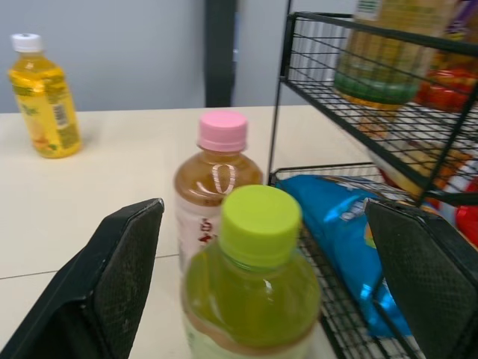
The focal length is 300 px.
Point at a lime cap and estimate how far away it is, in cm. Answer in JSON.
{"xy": [261, 216], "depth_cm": 10.5}
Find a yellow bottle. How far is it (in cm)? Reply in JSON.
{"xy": [40, 87], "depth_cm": 35.9}
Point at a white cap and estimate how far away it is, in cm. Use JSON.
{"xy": [25, 43], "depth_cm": 34.7}
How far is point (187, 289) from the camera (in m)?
0.125
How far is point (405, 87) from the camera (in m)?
0.199
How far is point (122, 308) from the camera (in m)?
0.066
